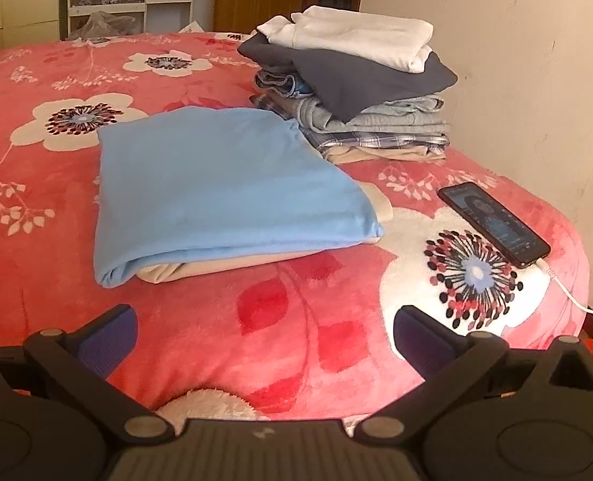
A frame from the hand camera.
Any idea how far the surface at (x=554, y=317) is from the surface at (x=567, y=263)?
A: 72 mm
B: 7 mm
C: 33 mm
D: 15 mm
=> A
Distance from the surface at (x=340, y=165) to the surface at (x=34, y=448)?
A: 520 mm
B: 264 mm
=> A
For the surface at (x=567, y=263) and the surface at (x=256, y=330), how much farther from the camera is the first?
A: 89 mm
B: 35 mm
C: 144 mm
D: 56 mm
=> C
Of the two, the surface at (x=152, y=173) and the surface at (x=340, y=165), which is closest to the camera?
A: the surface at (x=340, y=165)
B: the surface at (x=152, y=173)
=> B
